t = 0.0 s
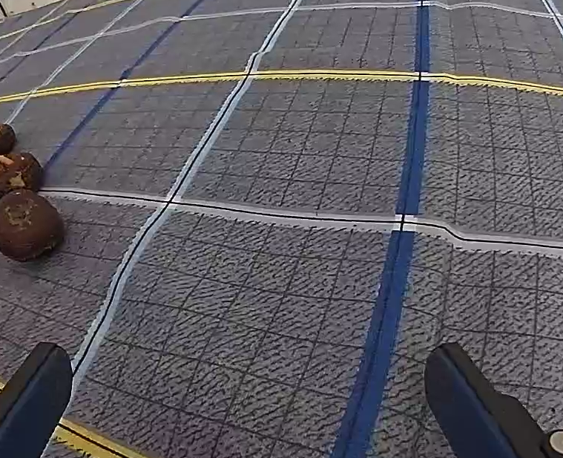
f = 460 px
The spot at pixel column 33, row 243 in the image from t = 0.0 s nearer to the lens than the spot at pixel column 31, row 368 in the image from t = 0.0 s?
no
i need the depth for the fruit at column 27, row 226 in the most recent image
The photo places the fruit at column 27, row 226 in the most recent image at a depth of 7.4 inches.
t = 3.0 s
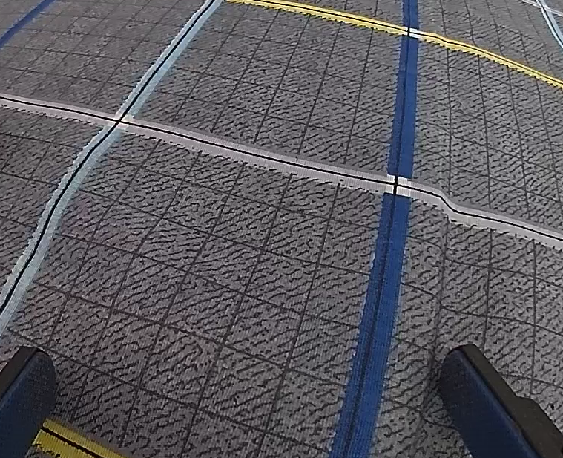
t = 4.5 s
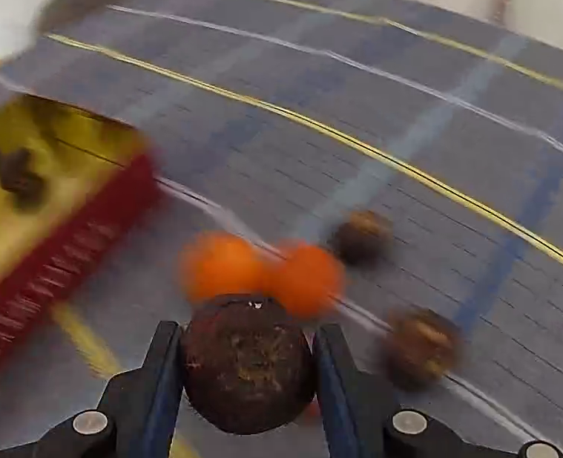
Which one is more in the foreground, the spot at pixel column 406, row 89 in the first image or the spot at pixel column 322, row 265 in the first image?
Of the spot at pixel column 322, row 265 in the first image and the spot at pixel column 406, row 89 in the first image, the one nearer the lens is the spot at pixel column 322, row 265 in the first image.
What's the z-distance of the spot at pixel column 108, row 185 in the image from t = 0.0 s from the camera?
The spot at pixel column 108, row 185 in the image from t = 0.0 s sits 8.9 inches from the camera.
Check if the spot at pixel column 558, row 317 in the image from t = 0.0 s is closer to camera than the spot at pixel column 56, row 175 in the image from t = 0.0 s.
yes
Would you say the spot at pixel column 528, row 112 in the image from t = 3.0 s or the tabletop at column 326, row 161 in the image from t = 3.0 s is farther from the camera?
Of the spot at pixel column 528, row 112 in the image from t = 3.0 s and the tabletop at column 326, row 161 in the image from t = 3.0 s, the more distant from the viewpoint is the spot at pixel column 528, row 112 in the image from t = 3.0 s.
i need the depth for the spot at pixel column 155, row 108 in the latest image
Looking through the camera, the spot at pixel column 155, row 108 in the latest image is about 14.9 inches away.
